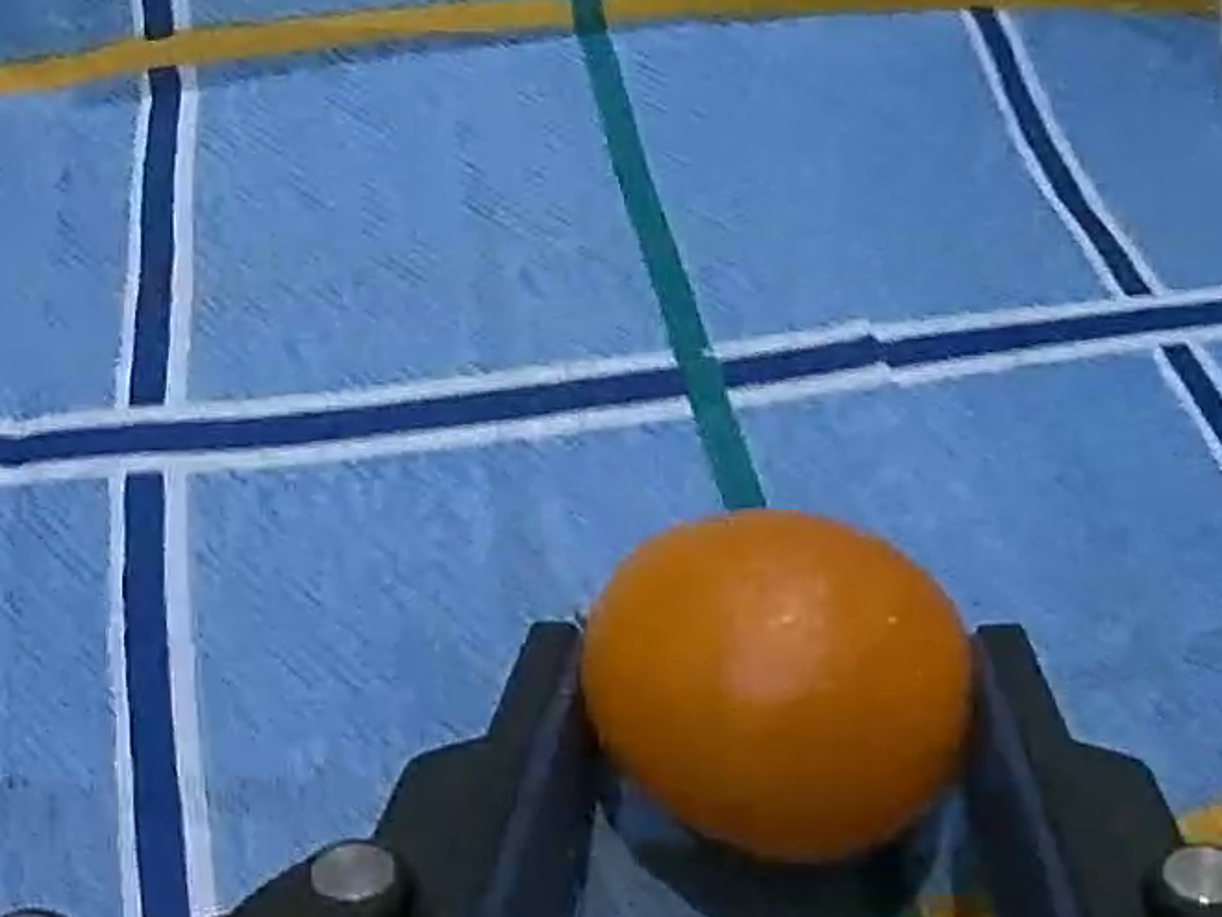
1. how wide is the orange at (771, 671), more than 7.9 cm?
no
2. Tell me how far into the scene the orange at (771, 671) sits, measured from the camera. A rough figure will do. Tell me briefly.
The orange at (771, 671) is at a depth of 10 cm.
